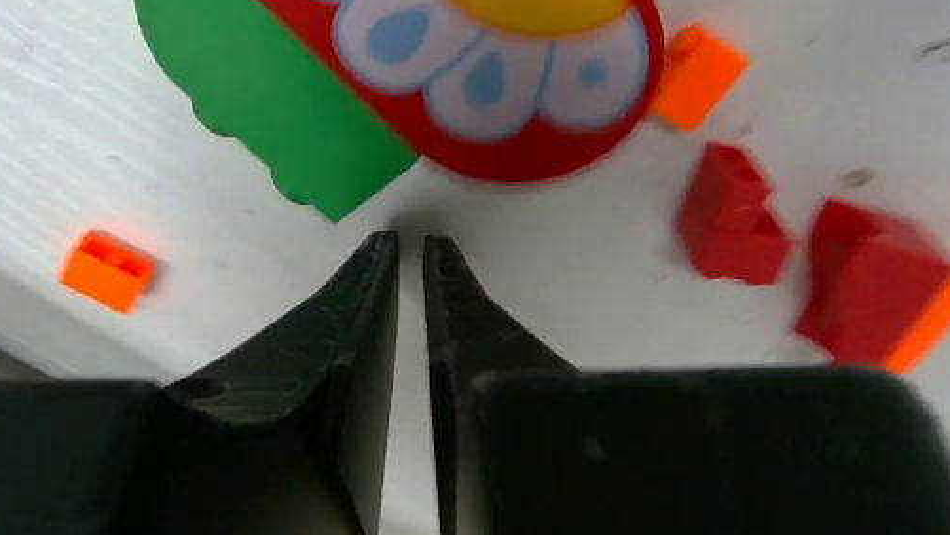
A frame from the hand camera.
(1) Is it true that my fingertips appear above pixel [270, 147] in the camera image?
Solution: No.
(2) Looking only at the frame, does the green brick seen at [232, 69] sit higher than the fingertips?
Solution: Yes.
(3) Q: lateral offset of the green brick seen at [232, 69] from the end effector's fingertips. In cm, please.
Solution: Left by 2.2 cm.
